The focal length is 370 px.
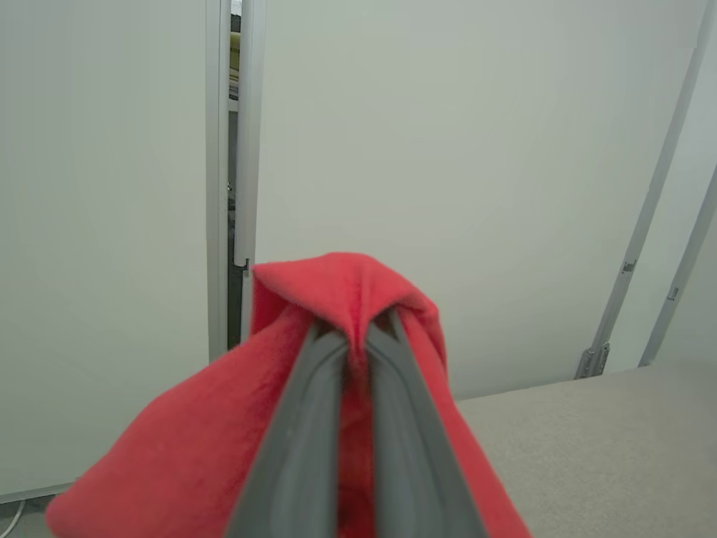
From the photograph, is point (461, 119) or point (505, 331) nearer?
point (461, 119)

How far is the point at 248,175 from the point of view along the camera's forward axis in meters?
0.574

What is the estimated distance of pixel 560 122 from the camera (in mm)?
744

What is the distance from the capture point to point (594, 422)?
53.9 cm

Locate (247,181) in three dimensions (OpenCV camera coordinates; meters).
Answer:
(-0.178, -0.139, 0.577)

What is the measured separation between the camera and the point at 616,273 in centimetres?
102.0

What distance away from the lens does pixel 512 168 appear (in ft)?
2.453

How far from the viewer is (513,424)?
525 millimetres

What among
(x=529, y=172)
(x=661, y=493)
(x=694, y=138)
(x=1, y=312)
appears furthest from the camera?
(x=694, y=138)

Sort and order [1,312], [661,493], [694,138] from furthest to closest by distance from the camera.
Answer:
1. [694,138]
2. [1,312]
3. [661,493]

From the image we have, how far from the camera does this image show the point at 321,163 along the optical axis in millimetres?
606

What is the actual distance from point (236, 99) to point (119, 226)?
10.11 inches

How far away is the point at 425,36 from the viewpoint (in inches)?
22.97

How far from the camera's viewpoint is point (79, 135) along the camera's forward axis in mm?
473

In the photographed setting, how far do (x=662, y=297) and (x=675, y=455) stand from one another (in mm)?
660

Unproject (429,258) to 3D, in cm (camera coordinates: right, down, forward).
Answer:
(14.8, -2.3, 76.2)

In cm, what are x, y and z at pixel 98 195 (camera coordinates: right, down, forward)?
(-36.9, -10.5, 50.7)

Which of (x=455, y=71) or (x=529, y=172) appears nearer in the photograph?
(x=455, y=71)

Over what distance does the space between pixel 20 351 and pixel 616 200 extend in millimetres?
1264

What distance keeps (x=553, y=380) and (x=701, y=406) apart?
0.515 meters

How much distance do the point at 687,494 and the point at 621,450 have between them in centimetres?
8.2

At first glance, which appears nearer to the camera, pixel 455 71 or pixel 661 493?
pixel 661 493

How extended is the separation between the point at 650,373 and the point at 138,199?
3.240ft
